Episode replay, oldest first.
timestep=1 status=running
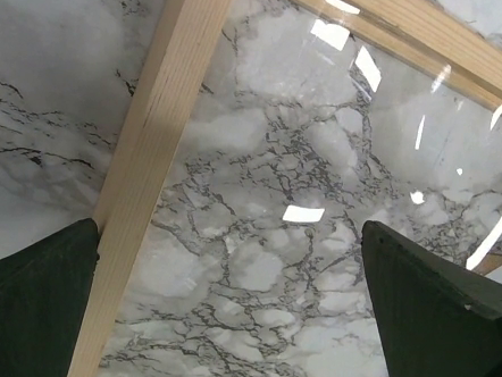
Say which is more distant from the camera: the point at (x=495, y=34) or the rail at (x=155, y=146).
The point at (x=495, y=34).
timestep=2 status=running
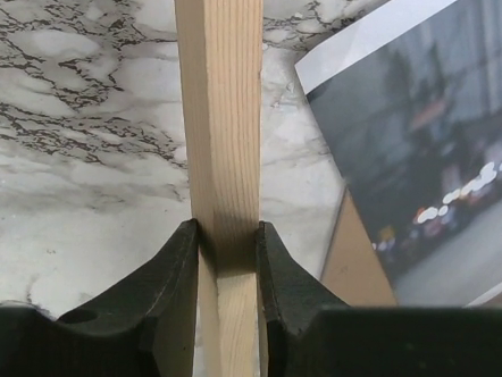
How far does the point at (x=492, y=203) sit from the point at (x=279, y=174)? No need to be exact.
About 16 centimetres.
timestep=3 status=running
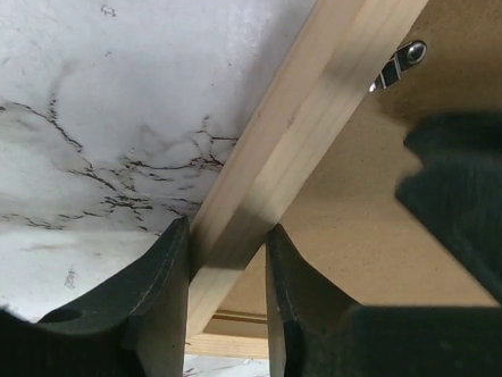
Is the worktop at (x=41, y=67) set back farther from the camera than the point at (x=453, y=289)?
No.
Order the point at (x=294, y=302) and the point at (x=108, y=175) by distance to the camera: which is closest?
The point at (x=294, y=302).
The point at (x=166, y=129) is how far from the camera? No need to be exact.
About 13 centimetres.
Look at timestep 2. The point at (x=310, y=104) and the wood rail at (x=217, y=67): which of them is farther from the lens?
The point at (x=310, y=104).
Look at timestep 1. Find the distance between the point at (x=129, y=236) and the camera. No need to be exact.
About 16 centimetres.
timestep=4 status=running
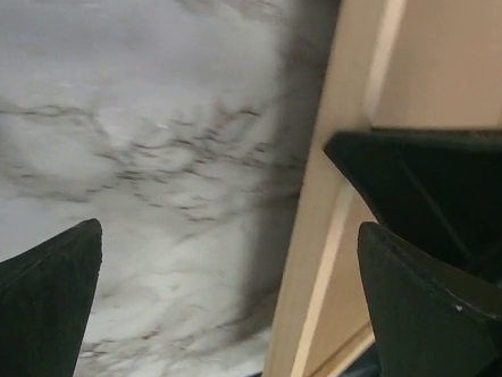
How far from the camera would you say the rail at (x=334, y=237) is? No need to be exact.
About 23 centimetres.
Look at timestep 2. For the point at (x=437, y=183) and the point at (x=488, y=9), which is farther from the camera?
The point at (x=437, y=183).
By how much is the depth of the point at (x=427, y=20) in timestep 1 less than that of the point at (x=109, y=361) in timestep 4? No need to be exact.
7 centimetres.
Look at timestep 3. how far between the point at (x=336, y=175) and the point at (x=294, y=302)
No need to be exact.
About 7 centimetres.
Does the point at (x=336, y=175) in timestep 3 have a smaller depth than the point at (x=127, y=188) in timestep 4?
Yes.
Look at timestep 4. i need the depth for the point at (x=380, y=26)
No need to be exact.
About 18 centimetres.
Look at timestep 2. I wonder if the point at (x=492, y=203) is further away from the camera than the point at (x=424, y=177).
Yes.
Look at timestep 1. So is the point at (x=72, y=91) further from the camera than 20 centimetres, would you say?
No.
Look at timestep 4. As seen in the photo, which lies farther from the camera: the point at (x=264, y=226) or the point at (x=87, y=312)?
The point at (x=264, y=226).
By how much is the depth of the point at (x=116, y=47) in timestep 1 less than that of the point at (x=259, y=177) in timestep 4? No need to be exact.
12 centimetres.
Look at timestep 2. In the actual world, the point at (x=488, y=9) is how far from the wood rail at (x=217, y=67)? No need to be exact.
About 15 centimetres.
